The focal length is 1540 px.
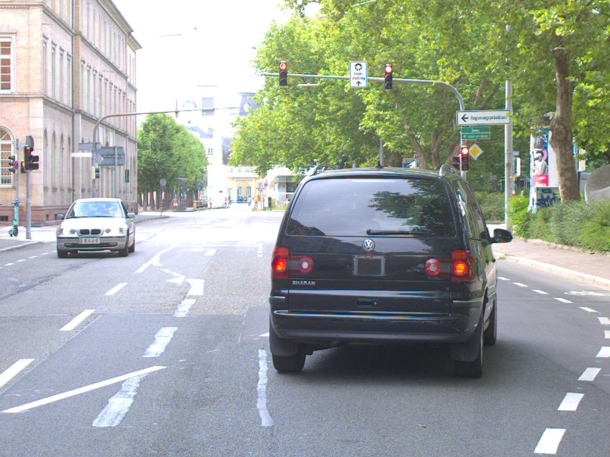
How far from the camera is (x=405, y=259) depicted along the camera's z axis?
11677 millimetres

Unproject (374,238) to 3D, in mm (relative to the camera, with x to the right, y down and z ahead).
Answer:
(532, 80, 11861)

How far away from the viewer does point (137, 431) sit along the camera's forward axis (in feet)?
32.4

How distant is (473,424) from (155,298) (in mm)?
12096

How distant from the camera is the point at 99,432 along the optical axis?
9.89m

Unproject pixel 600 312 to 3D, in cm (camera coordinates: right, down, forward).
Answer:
(387, 110, 2013)

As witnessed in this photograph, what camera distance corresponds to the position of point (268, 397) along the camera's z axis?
1159 centimetres

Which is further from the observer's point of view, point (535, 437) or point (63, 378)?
point (63, 378)

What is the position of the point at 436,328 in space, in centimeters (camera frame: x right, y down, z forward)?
(101, 76, 1173)

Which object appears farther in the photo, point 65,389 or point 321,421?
point 65,389

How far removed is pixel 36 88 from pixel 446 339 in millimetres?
60385

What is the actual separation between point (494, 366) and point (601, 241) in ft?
80.5

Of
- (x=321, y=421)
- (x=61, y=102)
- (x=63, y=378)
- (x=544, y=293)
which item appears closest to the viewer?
(x=321, y=421)

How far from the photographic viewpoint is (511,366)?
45.4 feet

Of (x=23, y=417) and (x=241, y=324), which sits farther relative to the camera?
(x=241, y=324)

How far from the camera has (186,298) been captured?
2192 cm

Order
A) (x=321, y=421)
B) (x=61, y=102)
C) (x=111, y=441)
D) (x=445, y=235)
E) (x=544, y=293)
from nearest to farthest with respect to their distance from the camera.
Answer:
(x=111, y=441) → (x=321, y=421) → (x=445, y=235) → (x=544, y=293) → (x=61, y=102)

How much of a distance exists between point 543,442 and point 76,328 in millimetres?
8664

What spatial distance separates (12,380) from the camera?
12534 millimetres

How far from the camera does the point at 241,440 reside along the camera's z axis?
9494mm

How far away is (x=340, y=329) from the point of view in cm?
1189

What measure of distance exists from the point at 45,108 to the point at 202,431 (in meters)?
61.7

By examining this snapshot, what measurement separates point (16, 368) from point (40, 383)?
1.18 m
